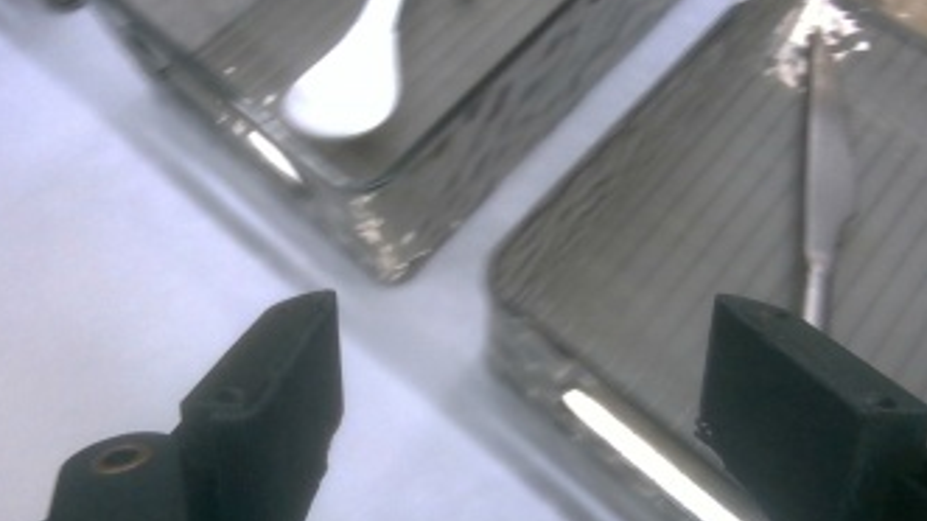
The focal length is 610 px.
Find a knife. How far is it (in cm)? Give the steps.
Location: (824, 194)
Edge pixels: (805, 177), (856, 179)
Apparent span = √((856 − 805)² + (179 − 177)²) = 51 px
Real span ≈ 2.0 cm
Depth = focal length × real span / apparent span = 610 × 2.0 / 51 = 23.9 cm
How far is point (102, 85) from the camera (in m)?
0.268
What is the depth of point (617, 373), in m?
0.224
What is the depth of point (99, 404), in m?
0.218
